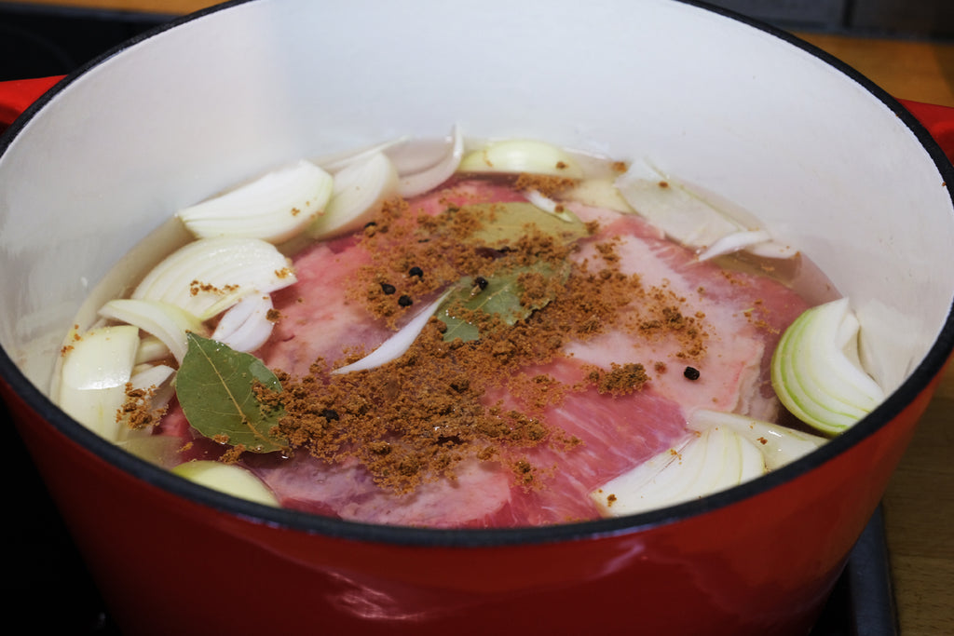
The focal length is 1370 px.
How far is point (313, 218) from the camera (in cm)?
43.4
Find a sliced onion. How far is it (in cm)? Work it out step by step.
Position in the image: (683, 473)
Edges: (595, 502), (757, 448)
Apparent size = sqrt((757 - 595)**2 + (502 - 448)**2) = 171 px
True size ~ 4.2 cm
Distance from the camera = focal length * true size / apparent size = 1370 * 4.2 / 171 = 33.6 cm
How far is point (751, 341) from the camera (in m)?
0.384
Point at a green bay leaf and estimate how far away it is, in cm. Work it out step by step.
Position in the image: (493, 300)
Edges: (442, 321), (568, 268)
Apparent size = sqrt((568 - 442)**2 + (321 - 268)**2) = 137 px
True size ~ 4.0 cm
Distance from the camera = focal length * true size / apparent size = 1370 * 4.0 / 137 = 40.0 cm
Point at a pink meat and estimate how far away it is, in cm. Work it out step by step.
Position in the image: (574, 414)
Edges: (173, 429), (803, 305)
Apparent size = sqrt((803 - 173)**2 + (429 - 305)**2) = 642 px
True size ~ 17.3 cm
Distance from the camera = focal length * true size / apparent size = 1370 * 17.3 / 642 = 36.9 cm
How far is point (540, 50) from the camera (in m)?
0.453
